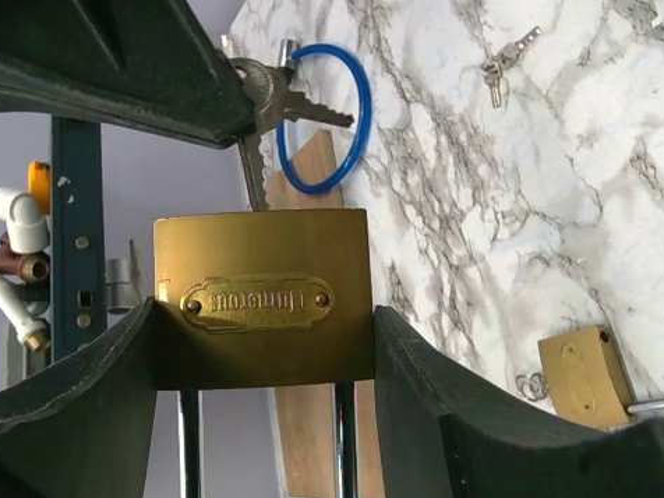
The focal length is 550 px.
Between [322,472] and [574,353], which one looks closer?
[574,353]

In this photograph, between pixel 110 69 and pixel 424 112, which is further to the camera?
pixel 424 112

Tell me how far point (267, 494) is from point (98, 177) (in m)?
0.526

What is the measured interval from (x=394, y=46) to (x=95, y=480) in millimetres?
584

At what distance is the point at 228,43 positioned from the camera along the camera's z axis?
999 mm

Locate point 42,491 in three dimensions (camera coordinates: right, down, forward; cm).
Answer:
(-3.7, 3.1, 6.8)

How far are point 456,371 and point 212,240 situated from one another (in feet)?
0.230

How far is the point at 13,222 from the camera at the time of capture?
1.687 feet

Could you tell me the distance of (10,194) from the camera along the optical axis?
0.510 m

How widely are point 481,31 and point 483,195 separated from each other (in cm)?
14.8

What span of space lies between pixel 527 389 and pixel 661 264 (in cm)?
14.1

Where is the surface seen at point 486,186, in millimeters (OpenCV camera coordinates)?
(134, -55, 488)

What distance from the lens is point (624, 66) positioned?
1.279 feet

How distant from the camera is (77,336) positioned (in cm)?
43.4

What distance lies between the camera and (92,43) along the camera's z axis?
0.138m

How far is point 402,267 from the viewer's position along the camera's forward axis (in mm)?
577

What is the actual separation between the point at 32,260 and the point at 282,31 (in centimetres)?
50.1

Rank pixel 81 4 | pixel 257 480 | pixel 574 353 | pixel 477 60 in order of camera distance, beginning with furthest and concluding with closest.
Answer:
pixel 257 480 > pixel 477 60 > pixel 574 353 > pixel 81 4

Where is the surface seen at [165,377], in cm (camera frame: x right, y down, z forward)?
(-4.2, 3.2, 13.4)

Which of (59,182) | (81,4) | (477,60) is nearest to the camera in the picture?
(81,4)

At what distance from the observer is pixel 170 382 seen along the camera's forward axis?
0.135 m

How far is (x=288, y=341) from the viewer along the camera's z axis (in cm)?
13.7

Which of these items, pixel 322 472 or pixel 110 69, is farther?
pixel 322 472
